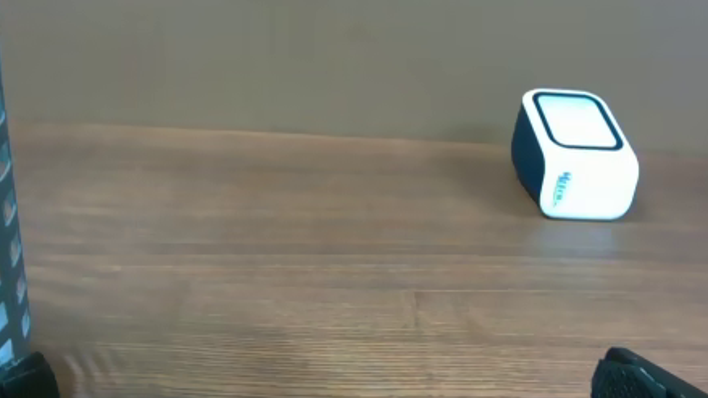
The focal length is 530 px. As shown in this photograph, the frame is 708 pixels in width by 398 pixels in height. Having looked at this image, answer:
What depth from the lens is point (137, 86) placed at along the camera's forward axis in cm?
59.4

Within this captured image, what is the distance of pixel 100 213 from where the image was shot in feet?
1.462

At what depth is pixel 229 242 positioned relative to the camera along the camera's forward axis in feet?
1.400

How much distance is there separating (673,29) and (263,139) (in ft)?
1.558

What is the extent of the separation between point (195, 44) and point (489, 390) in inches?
18.26

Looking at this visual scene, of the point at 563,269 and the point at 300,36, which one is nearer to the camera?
the point at 563,269

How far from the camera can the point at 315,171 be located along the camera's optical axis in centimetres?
54.8

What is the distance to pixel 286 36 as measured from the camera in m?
0.576

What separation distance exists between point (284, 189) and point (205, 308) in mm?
176

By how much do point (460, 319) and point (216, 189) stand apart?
260 millimetres

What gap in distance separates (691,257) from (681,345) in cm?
12.9

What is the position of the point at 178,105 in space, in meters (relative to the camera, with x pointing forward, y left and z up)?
(0.609, 0.209, 0.111)

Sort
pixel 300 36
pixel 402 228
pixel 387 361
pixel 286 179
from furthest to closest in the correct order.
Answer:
pixel 300 36 → pixel 286 179 → pixel 402 228 → pixel 387 361

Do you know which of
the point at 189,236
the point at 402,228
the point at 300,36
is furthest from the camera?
the point at 300,36

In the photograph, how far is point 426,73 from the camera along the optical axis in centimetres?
60.3

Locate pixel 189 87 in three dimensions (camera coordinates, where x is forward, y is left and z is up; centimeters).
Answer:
(59.9, 19.2, 12.9)

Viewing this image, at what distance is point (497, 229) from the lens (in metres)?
0.479

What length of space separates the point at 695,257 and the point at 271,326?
14.69 inches

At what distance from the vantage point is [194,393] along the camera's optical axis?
297 mm

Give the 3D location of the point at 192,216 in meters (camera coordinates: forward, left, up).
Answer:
(0.455, 0.143, -0.016)

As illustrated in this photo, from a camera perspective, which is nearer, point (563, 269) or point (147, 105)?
point (563, 269)

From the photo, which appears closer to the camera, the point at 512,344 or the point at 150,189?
the point at 512,344

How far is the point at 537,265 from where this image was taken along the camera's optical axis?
0.437 meters
